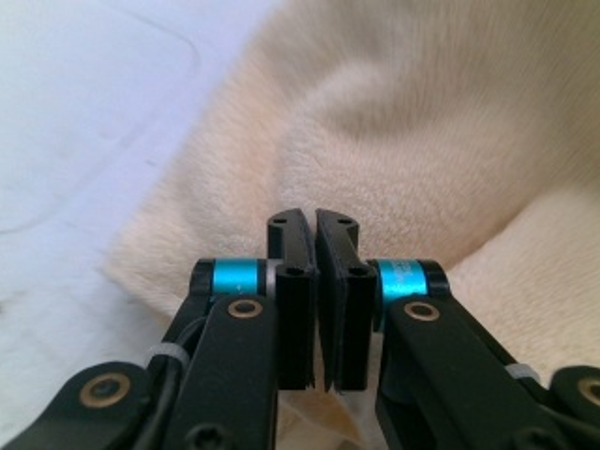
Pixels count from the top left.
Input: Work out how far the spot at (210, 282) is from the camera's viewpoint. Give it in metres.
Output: 0.081
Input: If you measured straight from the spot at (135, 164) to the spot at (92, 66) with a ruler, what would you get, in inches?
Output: 3.1
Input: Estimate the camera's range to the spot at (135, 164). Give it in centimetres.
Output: 18.3
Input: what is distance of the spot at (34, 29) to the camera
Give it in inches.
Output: 9.1
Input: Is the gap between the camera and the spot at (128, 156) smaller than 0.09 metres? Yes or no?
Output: no
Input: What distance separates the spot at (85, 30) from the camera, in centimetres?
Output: 23.1
